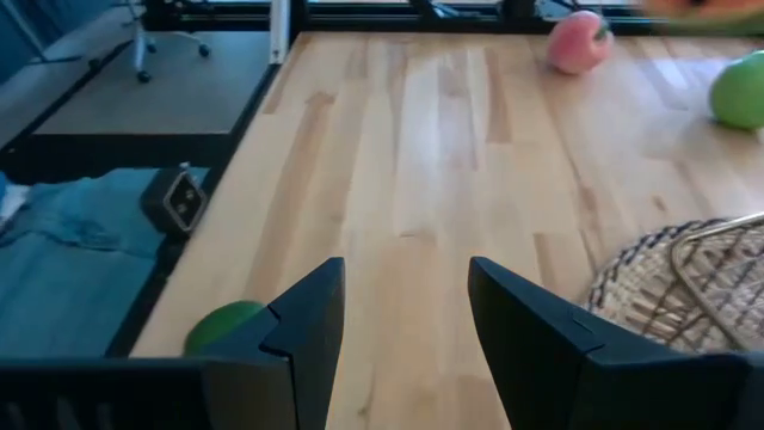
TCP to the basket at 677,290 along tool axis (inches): 6.7
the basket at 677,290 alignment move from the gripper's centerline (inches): 8.9 right, then 4.2 down
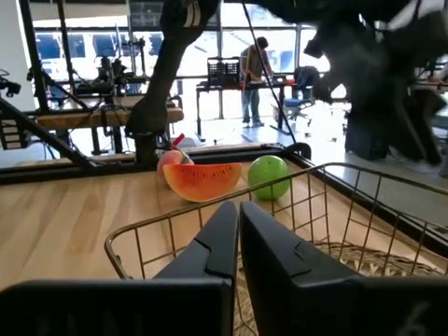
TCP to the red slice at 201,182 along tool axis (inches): 16.3
